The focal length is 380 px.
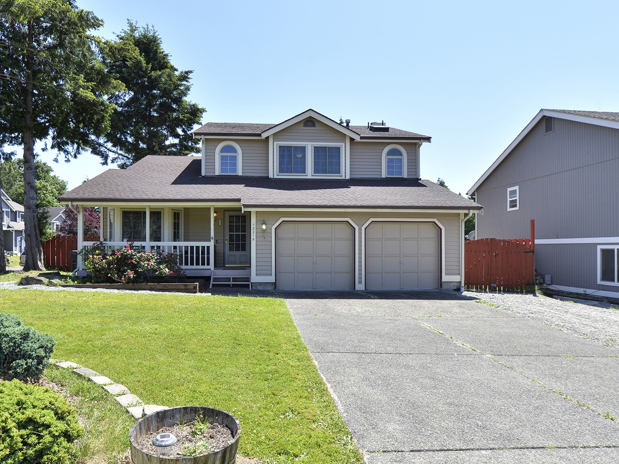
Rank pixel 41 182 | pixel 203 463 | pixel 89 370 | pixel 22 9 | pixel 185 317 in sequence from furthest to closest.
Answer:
1. pixel 41 182
2. pixel 22 9
3. pixel 185 317
4. pixel 89 370
5. pixel 203 463

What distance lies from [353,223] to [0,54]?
50.8ft

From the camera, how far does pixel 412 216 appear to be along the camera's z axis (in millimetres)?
12885

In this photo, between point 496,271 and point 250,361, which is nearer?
point 250,361

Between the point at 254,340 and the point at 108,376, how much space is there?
2.23 metres

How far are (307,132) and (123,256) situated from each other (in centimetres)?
799

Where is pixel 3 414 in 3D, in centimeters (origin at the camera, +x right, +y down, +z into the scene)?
(-195, 116, 233)

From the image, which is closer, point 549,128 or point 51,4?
point 51,4

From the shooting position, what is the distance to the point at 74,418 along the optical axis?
261 centimetres

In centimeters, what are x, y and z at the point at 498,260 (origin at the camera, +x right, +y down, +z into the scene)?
(691, 107, 1421)

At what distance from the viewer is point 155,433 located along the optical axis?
2522mm

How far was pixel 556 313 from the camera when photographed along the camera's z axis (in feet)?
31.6

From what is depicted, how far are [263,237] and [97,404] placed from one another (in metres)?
9.07

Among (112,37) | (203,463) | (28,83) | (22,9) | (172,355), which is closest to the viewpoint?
(203,463)

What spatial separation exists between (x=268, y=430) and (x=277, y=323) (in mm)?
4026

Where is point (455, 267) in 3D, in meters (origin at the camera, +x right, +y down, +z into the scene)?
(4.96, 1.22, 13.11)

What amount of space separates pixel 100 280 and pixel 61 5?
10230mm

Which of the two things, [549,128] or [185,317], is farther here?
[549,128]

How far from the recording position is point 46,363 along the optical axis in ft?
12.0

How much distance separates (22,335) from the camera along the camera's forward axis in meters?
3.58

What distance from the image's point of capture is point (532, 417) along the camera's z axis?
3741 millimetres

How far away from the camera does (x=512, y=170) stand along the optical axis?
18.3 metres

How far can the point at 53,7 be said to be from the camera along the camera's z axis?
13.6 meters
